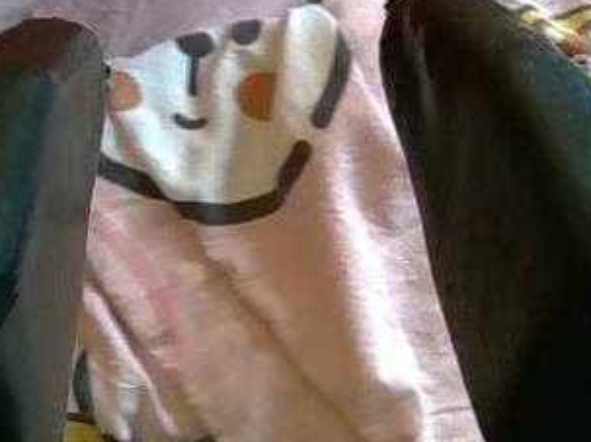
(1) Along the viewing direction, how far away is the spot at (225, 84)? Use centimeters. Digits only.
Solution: 38
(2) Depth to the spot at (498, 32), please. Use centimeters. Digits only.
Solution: 8
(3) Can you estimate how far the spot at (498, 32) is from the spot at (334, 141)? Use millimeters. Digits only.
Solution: 280
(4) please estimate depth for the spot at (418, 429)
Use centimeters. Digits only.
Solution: 34
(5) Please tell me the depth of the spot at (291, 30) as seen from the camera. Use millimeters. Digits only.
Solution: 380
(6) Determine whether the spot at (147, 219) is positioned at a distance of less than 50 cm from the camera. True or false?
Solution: True.
